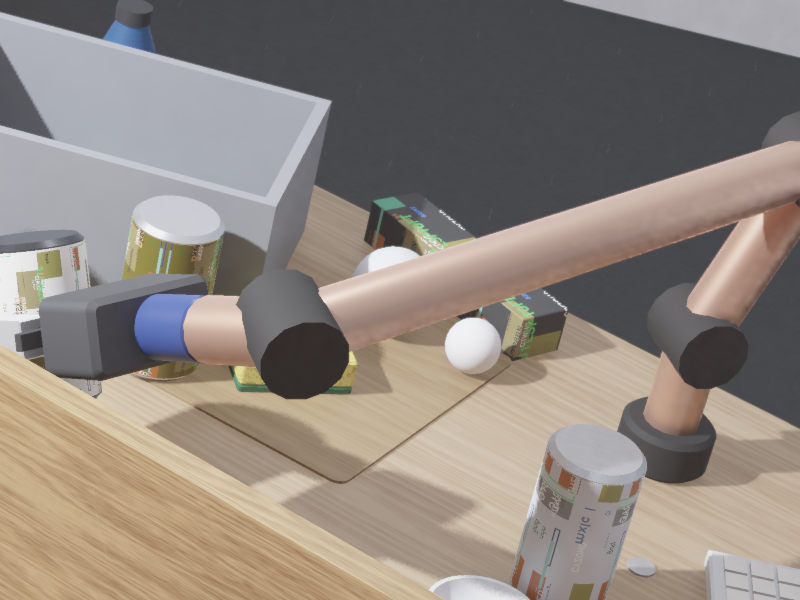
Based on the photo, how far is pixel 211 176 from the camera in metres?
1.957

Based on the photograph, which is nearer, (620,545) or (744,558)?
(620,545)

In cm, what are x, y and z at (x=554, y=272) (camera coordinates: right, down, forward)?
(9.8, -1.7, 151.1)

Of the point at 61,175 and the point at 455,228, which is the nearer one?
the point at 61,175

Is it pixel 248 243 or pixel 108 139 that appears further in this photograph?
pixel 108 139

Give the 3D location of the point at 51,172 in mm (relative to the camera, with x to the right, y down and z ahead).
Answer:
(-257, -94, 1764)

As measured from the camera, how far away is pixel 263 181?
6.400ft

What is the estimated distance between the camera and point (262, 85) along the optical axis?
1.917 meters

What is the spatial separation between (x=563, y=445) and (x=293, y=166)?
0.375 meters

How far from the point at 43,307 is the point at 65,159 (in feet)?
1.000

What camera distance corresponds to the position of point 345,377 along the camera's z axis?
176.1 centimetres

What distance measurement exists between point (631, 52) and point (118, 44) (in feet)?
9.181

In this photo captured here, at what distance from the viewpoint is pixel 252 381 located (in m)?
1.741

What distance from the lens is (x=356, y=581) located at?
1158 mm

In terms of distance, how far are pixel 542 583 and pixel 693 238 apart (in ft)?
8.115

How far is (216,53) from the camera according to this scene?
166.76 inches

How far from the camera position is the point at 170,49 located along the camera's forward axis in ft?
13.815
